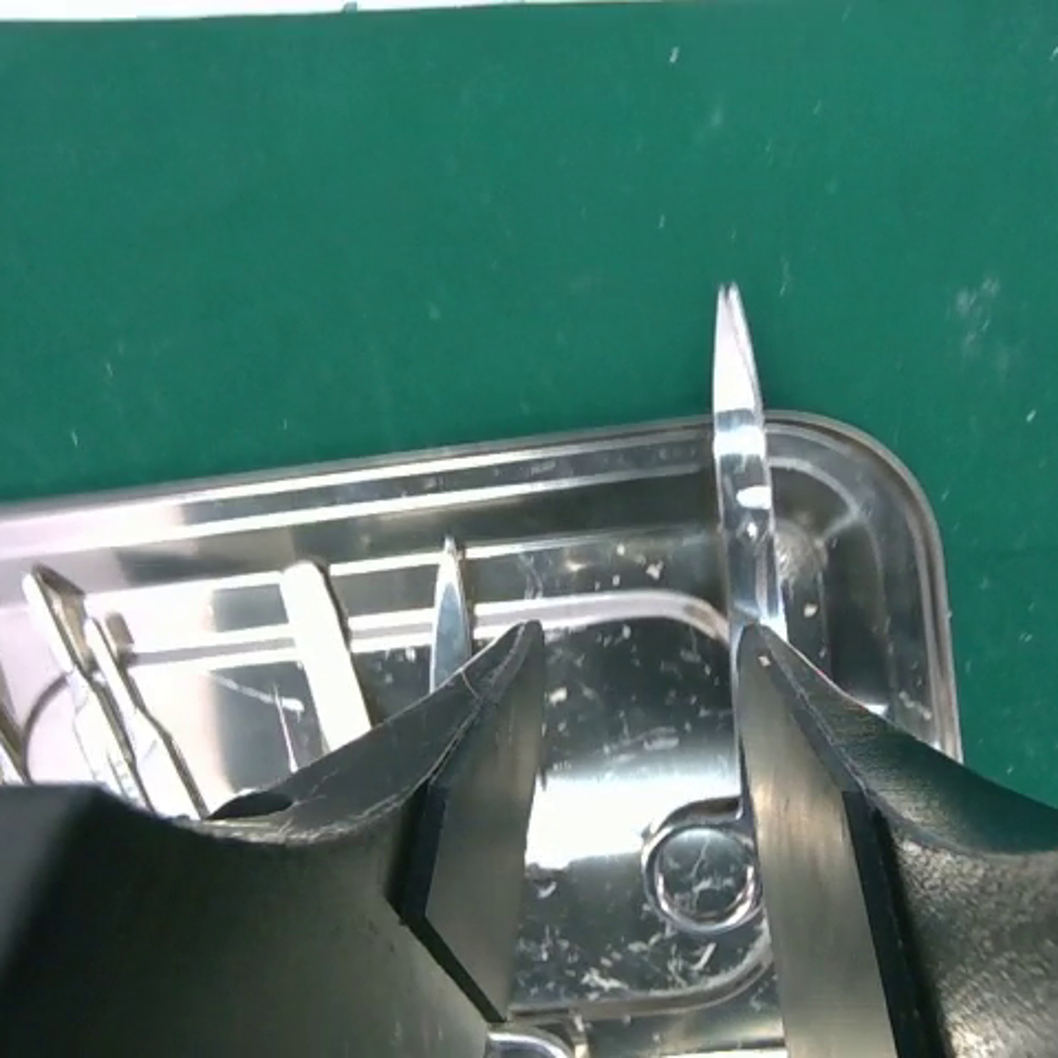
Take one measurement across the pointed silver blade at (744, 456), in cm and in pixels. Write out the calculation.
Real size ~ 1.1 cm
Opposite edges: (714, 459), (767, 454)
Size in the image = sqrt((767 - 714)**2 + (459 - 454)**2) = 53 px
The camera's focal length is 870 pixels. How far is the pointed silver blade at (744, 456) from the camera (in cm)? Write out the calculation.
Depth = focal length * real size / size in the image = 870 * 1.1 / 53 = 18.1 cm
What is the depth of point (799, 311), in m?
0.181
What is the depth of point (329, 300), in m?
0.186
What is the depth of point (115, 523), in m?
0.189
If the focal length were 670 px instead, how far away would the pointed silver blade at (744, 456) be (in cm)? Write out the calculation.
Depth = focal length * real size / size in the image = 670 * 1.1 / 53 = 13.9 cm
